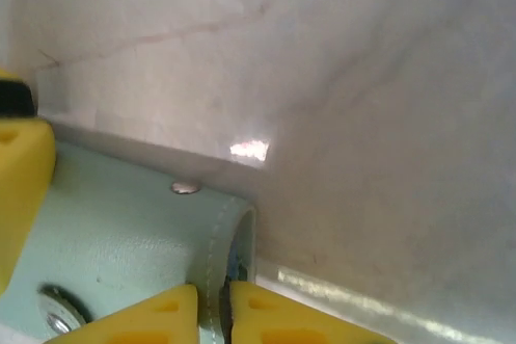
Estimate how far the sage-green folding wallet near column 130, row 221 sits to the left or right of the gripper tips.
1.9 cm left, more or less.

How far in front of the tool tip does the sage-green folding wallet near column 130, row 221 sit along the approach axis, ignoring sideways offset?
Still 0.9 cm.

